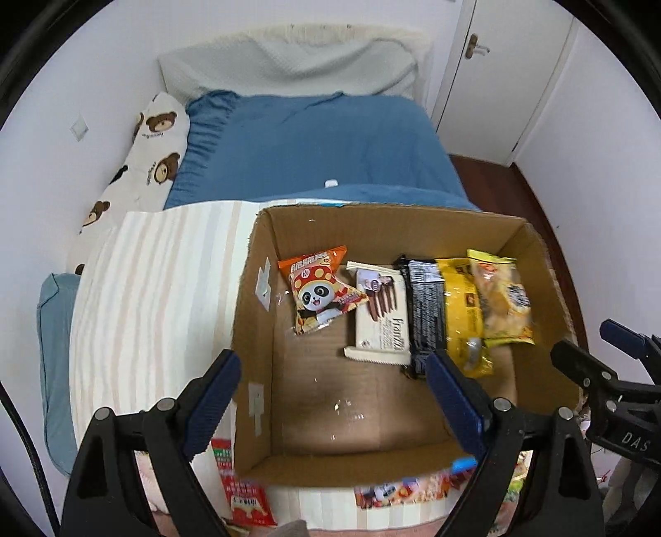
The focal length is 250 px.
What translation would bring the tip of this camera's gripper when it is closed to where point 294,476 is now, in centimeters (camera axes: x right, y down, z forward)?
(-3.4, 11.7, 3.0)

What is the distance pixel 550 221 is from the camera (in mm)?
1452

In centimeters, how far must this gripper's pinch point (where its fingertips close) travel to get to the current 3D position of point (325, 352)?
15.6

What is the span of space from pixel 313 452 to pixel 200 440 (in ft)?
0.701

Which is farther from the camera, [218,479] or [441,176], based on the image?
[441,176]

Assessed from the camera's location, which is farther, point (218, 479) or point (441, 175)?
point (441, 175)

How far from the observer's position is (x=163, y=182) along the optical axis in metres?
0.788

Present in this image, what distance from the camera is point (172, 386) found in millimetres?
252

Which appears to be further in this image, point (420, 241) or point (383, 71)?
point (383, 71)

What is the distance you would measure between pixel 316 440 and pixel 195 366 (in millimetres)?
163

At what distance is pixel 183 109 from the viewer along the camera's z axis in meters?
0.894

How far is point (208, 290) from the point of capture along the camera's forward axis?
0.300m

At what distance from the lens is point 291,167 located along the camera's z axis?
2.799ft

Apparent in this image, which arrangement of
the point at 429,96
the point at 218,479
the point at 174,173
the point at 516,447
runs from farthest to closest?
the point at 429,96, the point at 174,173, the point at 218,479, the point at 516,447

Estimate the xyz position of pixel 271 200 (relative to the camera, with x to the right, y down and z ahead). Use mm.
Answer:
(-101, -127, 373)

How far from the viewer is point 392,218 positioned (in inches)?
10.44

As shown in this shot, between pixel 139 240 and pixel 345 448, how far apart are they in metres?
0.416

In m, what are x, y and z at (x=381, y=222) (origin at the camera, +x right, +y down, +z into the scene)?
(0.048, -0.066, 0.271)

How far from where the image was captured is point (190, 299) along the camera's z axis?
0.294 metres

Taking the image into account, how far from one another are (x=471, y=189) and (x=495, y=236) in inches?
61.72

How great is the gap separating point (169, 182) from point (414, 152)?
0.987 m

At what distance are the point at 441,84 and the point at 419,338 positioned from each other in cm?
159.5

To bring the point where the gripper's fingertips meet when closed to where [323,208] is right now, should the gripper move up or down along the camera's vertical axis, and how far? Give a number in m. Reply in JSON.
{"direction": "up", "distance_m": 0.110}

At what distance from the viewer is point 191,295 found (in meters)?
0.296

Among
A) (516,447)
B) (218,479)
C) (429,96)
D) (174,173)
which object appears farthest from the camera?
(429,96)

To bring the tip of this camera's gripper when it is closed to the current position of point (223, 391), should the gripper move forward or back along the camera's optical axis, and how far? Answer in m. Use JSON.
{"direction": "back", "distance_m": 0.043}

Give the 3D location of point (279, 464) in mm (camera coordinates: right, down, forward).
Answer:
(-54, 166, 191)
